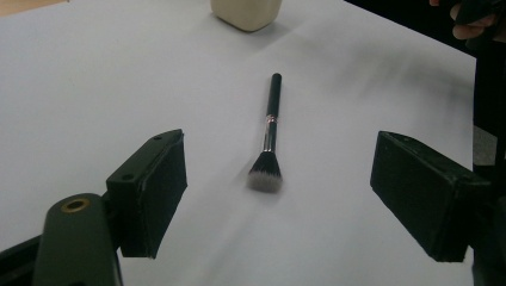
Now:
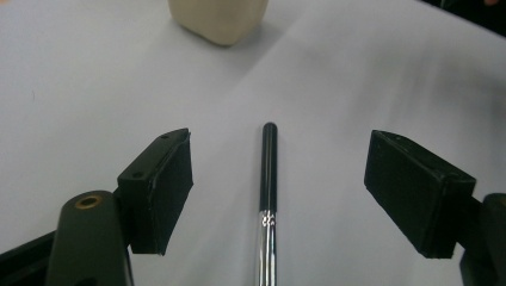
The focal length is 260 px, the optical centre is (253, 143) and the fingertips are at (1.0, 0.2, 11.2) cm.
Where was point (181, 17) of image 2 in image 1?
[218, 9]
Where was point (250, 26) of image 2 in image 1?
[267, 19]
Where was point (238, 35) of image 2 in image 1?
[258, 22]
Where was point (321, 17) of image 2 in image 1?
[320, 24]
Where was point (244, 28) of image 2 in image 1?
[263, 18]
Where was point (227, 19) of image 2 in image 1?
[251, 9]
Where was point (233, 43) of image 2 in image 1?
[254, 30]
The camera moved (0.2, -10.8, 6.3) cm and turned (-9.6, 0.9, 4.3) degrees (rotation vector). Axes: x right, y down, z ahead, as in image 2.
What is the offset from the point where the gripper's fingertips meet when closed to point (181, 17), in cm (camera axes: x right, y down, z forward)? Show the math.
Same point in image 1: (218, 9)
Lens distortion: small
Without the rotation = (218, 9) rotated by (9.6, -0.9, -4.3) degrees = (197, -49)
Shift in y = -49 - 17 = -66 px
Pixels from centre = -49 - 143 = -192 px
Depth = (focal length * move down - pixels from centre * move ahead) / shift = (260 * (-10.8) - (-192) * 6.3) / (-66) = (-2808 - (-1209.6)) / (-66) = -1598.4 / (-66) = 24.2 cm
Right of the camera = (x - centre x) * depth / focal length = (181 - 253) * 24.2 / 260 = -6.7 cm
Down from the camera = (y - centre y) * depth / focal length = (17 - 143) * 24.2 / 260 = -11.7 cm
Offset = (right, down, depth) - fingertips = (-6.7, -11.7, 24.2) - (1.0, 0.2, 11.2) = (-7.7, -11.9, 13.0) cm
Between the fingers? no
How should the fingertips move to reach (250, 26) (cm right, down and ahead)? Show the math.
Same point in image 1: (267, 19)
Lens distortion: small
Without the rotation = (267, 19) rotated by (9.6, -0.9, -4.3) degrees = (252, -40)
Shift in y = -40 - 26 = -66 px
Pixels from centre = -40 - 143 = -183 px
Depth = (focal length * move down - pixels from centre * move ahead) / shift = (260 * (-10.8) - (-183) * 6.3) / (-66) = (-2808 - (-1152.9)) / (-66) = -1655.1 / (-66) = 25.1 cm
Right of the camera = (x - centre x) * depth / focal length = (250 - 253) * 25.1 / 260 = -0.3 cm
Down from the camera = (y - centre y) * depth / focal length = (26 - 143) * 25.1 / 260 = -11.3 cm
Offset = (right, down, depth) - fingertips = (-0.3, -11.3, 25.1) - (1.0, 0.2, 11.2) = (-1.3, -11.5, 13.9) cm
Between the fingers? no
